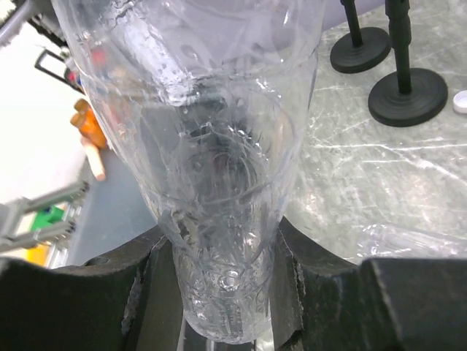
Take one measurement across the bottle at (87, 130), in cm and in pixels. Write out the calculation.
Actual span ≈ 12.5 cm
Endpoints: (75, 104), (95, 145)
Span in pixels = √((95 - 75)² + (145 - 104)²) = 46 px
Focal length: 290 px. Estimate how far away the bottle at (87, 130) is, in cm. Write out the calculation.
Depth = focal length × actual span / span in pixels = 290 × 12.5 / 46 = 78.8 cm
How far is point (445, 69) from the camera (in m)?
0.45
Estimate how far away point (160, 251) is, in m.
0.08
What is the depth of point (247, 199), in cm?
10.1
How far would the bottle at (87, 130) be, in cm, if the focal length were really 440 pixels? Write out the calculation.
Depth = focal length × actual span / span in pixels = 440 × 12.5 / 46 = 119.6 cm
